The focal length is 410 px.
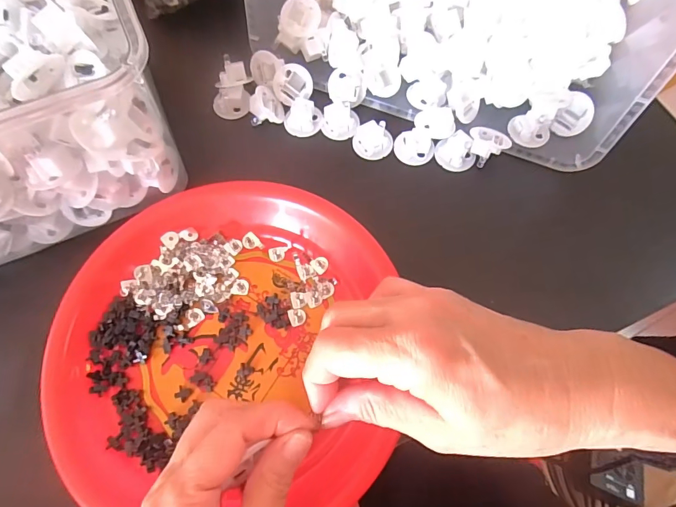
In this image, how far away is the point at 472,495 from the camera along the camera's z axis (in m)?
0.394

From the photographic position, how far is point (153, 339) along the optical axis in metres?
0.287

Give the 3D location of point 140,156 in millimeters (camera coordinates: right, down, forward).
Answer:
(-127, -62, 266)

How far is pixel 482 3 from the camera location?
0.328 m

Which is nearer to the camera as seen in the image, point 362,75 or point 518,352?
point 518,352

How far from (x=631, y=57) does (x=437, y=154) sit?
160mm

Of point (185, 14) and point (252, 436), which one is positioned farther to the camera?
point (185, 14)

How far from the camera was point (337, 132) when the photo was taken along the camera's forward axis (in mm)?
348

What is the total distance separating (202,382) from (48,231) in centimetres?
16.2

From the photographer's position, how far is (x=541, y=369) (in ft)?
0.559

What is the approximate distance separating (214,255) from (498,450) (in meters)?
0.225

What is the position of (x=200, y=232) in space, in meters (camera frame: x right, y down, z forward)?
(-0.104, -0.016, 0.313)

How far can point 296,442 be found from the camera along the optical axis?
198 mm

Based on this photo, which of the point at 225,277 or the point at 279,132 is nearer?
the point at 225,277

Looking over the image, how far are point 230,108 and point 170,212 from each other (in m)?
0.113

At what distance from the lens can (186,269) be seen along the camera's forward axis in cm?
30.2

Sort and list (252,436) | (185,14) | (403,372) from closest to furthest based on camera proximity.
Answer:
(403,372), (252,436), (185,14)

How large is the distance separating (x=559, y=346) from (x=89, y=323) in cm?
28.4

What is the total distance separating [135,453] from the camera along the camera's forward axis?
26.0 centimetres

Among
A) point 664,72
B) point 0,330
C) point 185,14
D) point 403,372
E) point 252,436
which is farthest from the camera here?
point 185,14

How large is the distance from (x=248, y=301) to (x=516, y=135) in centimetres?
25.1

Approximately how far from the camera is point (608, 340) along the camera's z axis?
0.189m

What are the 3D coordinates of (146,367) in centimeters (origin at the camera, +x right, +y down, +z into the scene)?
(-13.1, 7.8, 28.2)
